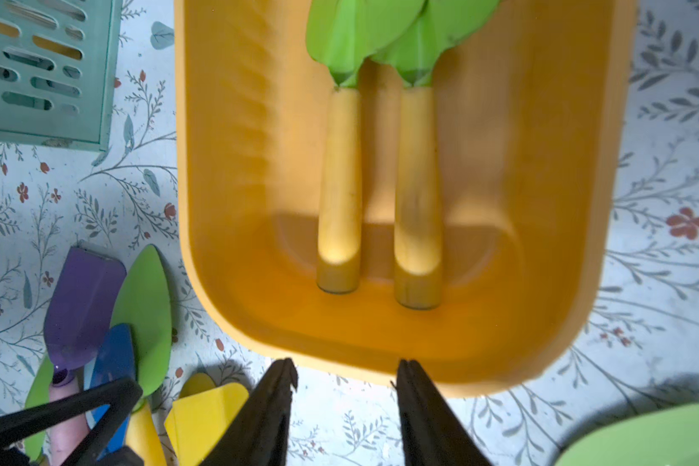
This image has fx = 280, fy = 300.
The separation between the fingertips and the storage box at (x=226, y=140) measures 0.125 m.
